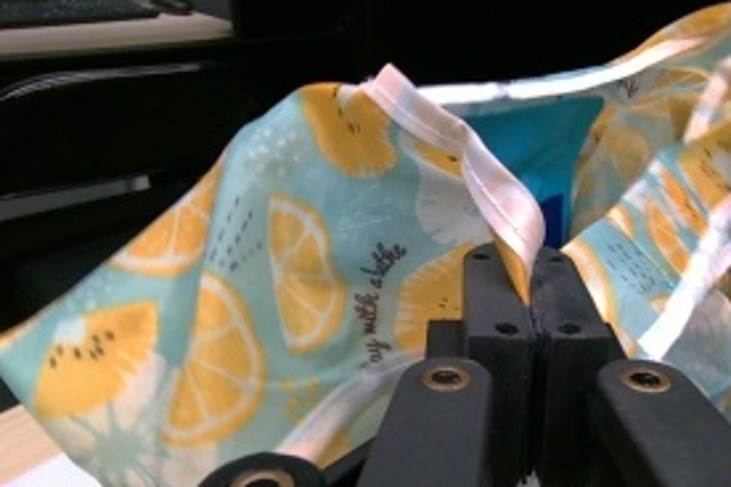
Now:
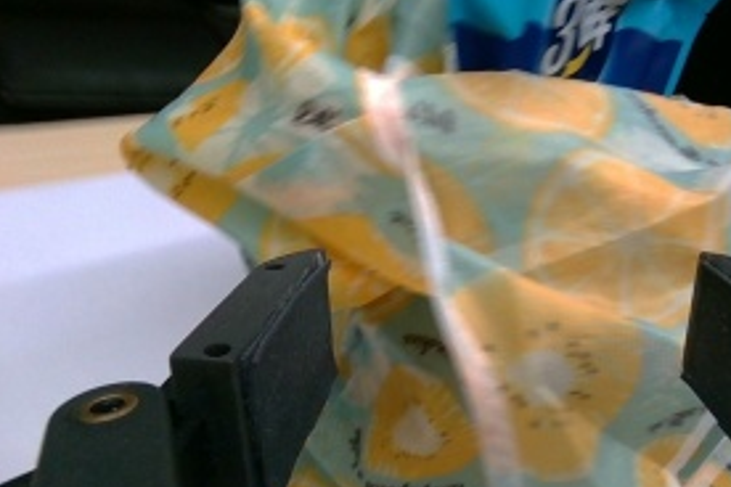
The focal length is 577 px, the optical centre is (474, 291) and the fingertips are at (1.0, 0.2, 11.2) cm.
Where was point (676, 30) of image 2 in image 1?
[550, 189]
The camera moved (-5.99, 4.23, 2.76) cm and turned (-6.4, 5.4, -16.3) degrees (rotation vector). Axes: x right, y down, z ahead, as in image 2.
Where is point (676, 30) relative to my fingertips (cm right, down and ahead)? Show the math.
Same point in image 1: (550, 189)
Lens distortion: small
Corrected for the turn = (550, 189) rotated by (6.4, -5.4, 16.3) degrees = (532, 142)
Shift in x = 532 - 676 = -144 px
Pixels from centre = 532 - 474 = 58 px
Depth = (focal length · move right - pixels from centre · move ahead) / shift = (577 · (-5.99) - 58 · 2.76) / (-144) = (-3456.23 - 160.08) / (-144) = -3616.31 / (-144) = 25.1 cm
Right of the camera ≈ 8.9 cm
Down from the camera ≈ -11.5 cm
Offset = (right, down, depth) - fingertips = (8.9, -11.5, 25.1) - (1.0, 0.2, 11.2) = (7.9, -11.7, 13.9) cm
Between the fingers? no
